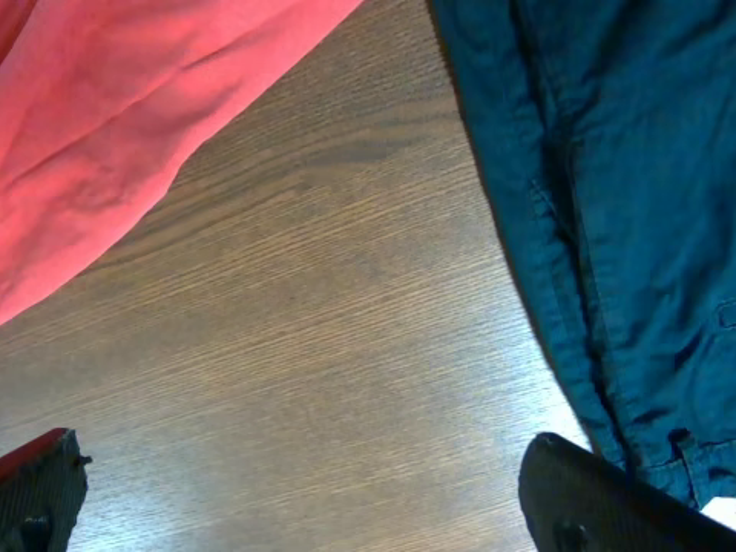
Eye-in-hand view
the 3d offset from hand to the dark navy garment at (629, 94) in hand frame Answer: Right: 14.8 cm, then up: 5.3 cm, then forward: 16.9 cm
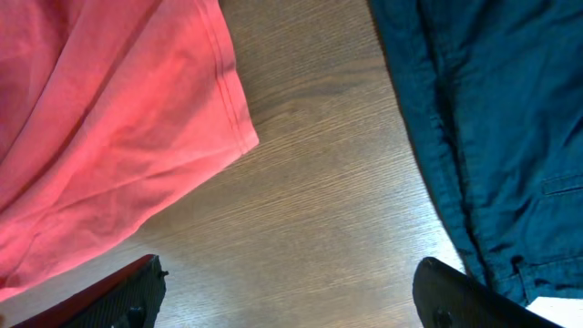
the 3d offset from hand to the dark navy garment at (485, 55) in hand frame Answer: Right: 14.9 cm, then up: 5.3 cm, then forward: 16.7 cm
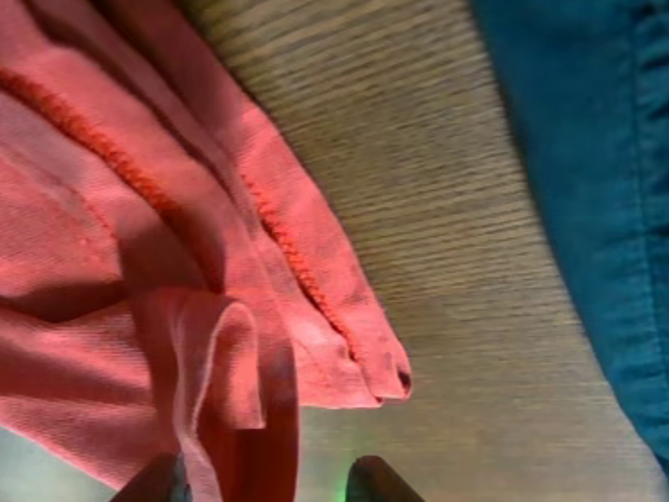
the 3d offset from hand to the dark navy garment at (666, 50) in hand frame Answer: Right: 5.6 cm, then up: 6.6 cm, then forward: 1.4 cm
